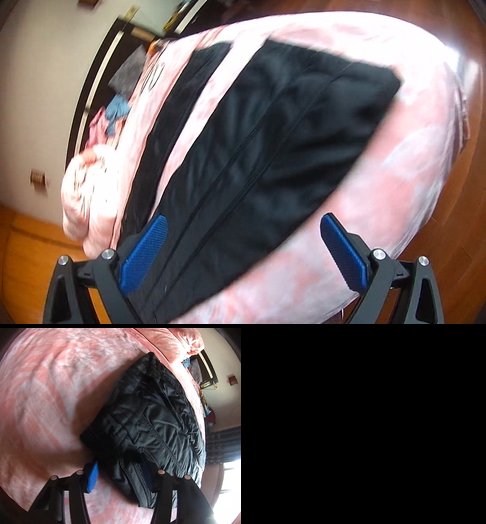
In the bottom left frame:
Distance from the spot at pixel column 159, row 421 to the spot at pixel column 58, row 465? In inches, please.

approx. 6.4in

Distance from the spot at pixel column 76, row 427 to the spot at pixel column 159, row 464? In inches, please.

approx. 5.4in

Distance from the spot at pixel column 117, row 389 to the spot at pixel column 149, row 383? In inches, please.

approx. 3.4in

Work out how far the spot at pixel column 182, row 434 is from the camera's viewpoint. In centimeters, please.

approx. 20.0cm

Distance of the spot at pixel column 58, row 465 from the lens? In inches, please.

approx. 3.1in

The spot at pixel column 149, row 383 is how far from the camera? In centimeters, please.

approx. 16.4cm

